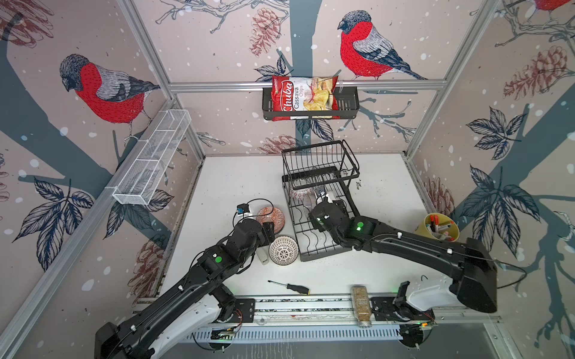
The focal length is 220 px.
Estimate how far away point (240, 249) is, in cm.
55.7
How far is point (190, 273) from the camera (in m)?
0.505
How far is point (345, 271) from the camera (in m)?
0.835
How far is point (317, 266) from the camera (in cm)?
84.6
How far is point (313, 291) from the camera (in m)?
0.787
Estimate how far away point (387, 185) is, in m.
1.097
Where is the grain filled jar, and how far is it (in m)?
(360, 297), 0.731 m
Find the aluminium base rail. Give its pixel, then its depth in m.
(326, 317), 0.737 m
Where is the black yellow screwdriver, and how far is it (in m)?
(303, 290), 0.776 m
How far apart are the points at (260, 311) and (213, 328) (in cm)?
16.1
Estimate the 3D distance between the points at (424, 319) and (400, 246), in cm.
44.3
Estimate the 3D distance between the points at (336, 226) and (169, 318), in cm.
41.9
